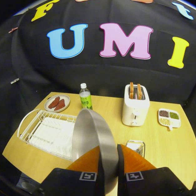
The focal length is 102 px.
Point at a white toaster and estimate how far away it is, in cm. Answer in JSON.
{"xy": [135, 106], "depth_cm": 42.5}
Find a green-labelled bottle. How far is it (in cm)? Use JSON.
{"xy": [85, 96], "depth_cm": 49.4}
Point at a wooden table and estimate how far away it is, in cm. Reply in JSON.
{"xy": [172, 147], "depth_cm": 38.9}
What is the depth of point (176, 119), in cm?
52.0
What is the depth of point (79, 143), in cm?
22.6
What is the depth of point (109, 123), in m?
0.525
